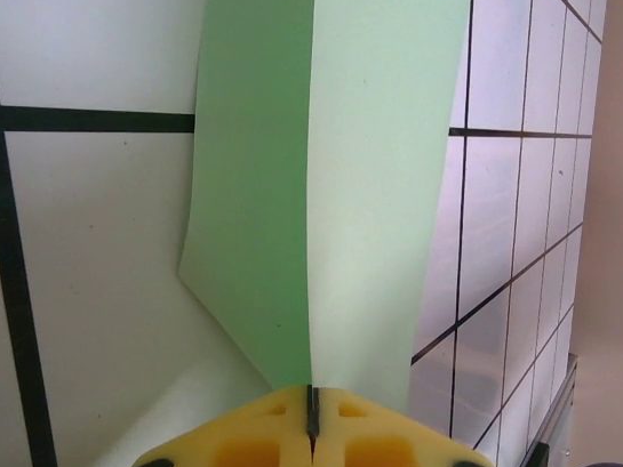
Input: Could you estimate how far the spot at (150, 151) is from the camera (cm)? Answer in JSON.
Output: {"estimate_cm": 9.2}
Input: What is the depth value of the spot at (135, 167) (cm)? Answer in JSON.
Output: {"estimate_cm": 9.0}
Input: Estimate depth: the spot at (126, 312). (in cm) Answer in JSON.
Output: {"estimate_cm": 9.1}
Input: Along the viewing direction, how far away is the spot at (141, 104) (cm)? Answer in JSON.
Output: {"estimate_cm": 8.9}
